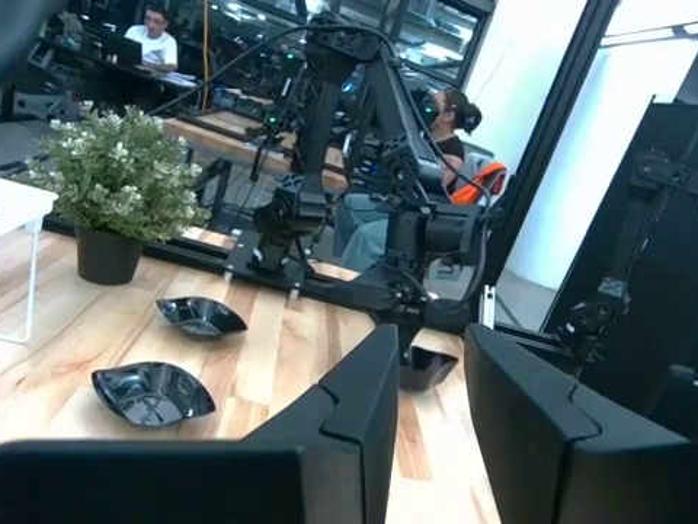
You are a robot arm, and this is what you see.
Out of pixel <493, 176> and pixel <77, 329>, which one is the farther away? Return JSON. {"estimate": "pixel <493, 176>"}
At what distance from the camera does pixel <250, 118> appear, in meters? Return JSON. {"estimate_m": 2.42}
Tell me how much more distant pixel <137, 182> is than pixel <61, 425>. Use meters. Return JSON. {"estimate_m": 0.16}
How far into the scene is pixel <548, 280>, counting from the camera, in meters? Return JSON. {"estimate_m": 3.60}
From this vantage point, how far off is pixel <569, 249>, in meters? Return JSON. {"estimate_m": 3.49}
